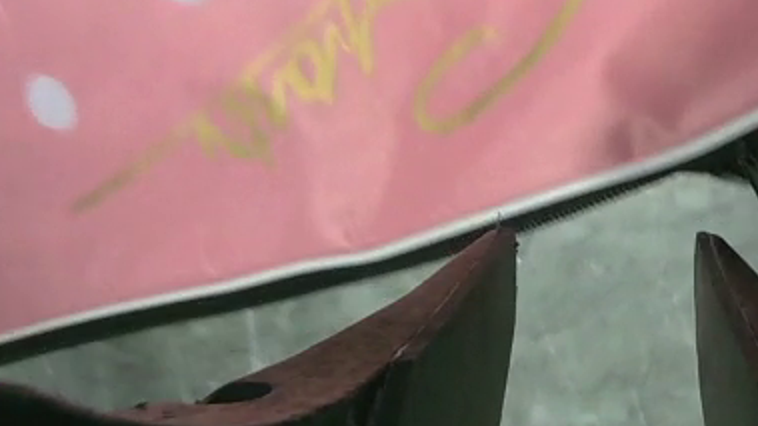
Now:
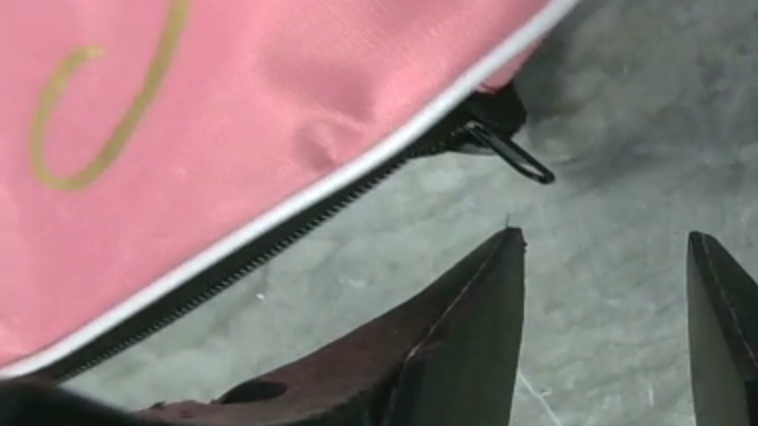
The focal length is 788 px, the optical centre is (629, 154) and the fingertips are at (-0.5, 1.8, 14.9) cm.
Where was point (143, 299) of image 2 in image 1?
[459, 225]
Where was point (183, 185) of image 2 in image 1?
[519, 145]
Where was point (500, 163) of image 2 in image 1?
[750, 195]
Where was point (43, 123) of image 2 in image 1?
[434, 77]
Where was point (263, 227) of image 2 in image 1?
[563, 193]
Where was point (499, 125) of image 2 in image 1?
out of view
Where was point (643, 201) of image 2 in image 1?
out of view
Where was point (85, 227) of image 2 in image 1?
[436, 161]
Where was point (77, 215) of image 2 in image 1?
[433, 150]
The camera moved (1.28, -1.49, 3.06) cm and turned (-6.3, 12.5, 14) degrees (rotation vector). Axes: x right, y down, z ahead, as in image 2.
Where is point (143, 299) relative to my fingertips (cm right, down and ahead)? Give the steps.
Same point in image 1: (459, 225)
Lens distortion: small
With the camera's turn undone = (459, 225) rotated by (6.3, -12.5, -14) degrees = (284, 204)
Shift in x = 284 - 143 = 141 px
Pixels from centre = 284 - 629 = -345 px
Depth = (focal length * move right - pixels from centre * move ahead) / shift = (788 * 1.28 - (-345) * 3.06) / 141 = (1008.64 - (-1055.7)) / 141 = 2064.34 / 141 = 14.6 cm
Right of the camera = (x - centre x) * depth / focal length = (143 - 629) * 14.6 / 788 = -9.0 cm
Down from the camera = (y - centre y) * depth / focal length = (299 - 154) * 14.6 / 788 = 2.7 cm
From the fingertips = (right, down, depth) - fingertips = (-9.0, 2.7, 14.6) - (-0.5, 1.8, 14.9) = (-8.5, 0.9, -0.3) cm
If I closed now, would that point be between the fingertips? no
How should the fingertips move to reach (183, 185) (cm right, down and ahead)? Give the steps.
Same point in image 1: (519, 145)
Lens distortion: small
With the camera's turn undone = (519, 145) rotated by (6.3, -12.5, -14) degrees = (326, 106)
Shift in x = 326 - 183 = 143 px
Pixels from centre = 326 - 629 = -303 px
Depth = (focal length * move right - pixels from centre * move ahead) / shift = (788 * 1.28 - (-303) * 3.06) / 143 = (1008.64 - (-927.18)) / 143 = 1935.82 / 143 = 13.5 cm
Right of the camera = (x - centre x) * depth / focal length = (183 - 629) * 13.5 / 788 = -7.6 cm
Down from the camera = (y - centre y) * depth / focal length = (185 - 154) * 13.5 / 788 = 0.5 cm
From the fingertips = (right, down, depth) - fingertips = (-7.6, 0.5, 13.5) - (-0.5, 1.8, 14.9) = (-7.1, -1.3, -1.4) cm
If I closed now, would that point be between the fingertips? no
